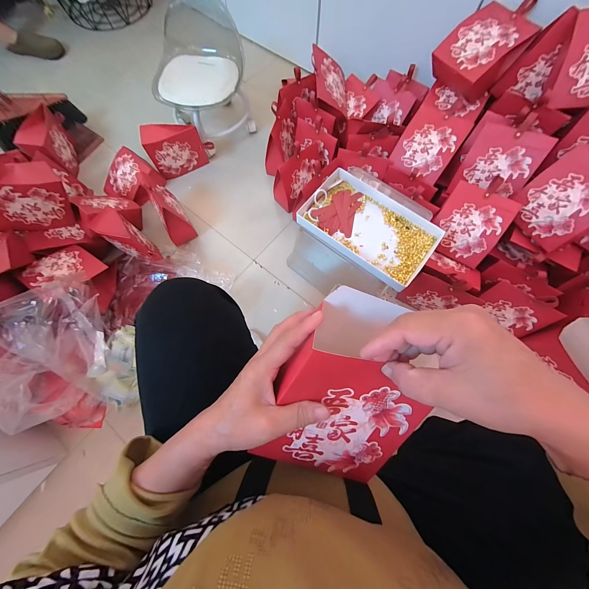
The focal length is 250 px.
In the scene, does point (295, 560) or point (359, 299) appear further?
point (359, 299)

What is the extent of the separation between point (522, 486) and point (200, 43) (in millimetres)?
1291

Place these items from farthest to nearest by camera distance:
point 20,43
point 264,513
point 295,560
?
point 20,43
point 264,513
point 295,560

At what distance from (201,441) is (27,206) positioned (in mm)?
775

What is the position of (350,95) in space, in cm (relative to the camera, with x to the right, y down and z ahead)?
(18.8, -67.1, 83.9)

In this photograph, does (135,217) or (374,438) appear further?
(135,217)

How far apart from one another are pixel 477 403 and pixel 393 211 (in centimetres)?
52.8

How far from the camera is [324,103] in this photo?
29.54 inches

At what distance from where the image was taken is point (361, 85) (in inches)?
32.69

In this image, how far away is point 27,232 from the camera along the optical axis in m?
0.667

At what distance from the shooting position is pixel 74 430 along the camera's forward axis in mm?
637

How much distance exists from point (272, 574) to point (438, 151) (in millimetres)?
874

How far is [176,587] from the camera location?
15.6cm

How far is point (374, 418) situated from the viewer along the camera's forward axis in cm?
24.9

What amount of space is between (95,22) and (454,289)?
1814mm

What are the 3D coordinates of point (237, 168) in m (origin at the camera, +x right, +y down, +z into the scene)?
(-0.211, -0.466, 0.923)

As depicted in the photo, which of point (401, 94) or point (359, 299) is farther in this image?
point (401, 94)

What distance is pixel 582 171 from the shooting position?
517 millimetres

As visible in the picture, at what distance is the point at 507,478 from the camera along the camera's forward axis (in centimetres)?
35.4

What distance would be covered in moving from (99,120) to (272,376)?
4.230ft

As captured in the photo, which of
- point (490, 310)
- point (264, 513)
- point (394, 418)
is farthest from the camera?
point (490, 310)

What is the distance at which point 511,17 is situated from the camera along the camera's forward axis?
588mm

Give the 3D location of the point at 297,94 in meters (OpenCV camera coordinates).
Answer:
(0.012, -0.661, 0.822)
